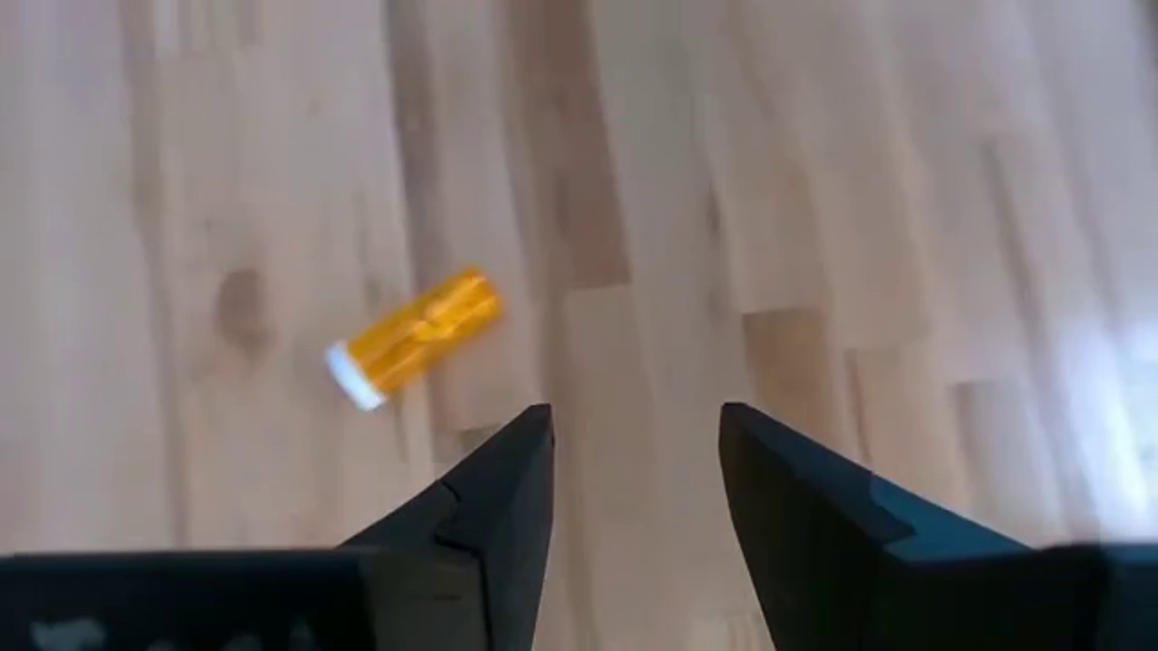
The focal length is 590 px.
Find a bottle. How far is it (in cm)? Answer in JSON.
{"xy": [375, 360], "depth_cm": 20.9}
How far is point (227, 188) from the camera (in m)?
0.225
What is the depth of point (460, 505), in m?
0.067
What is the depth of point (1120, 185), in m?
0.278
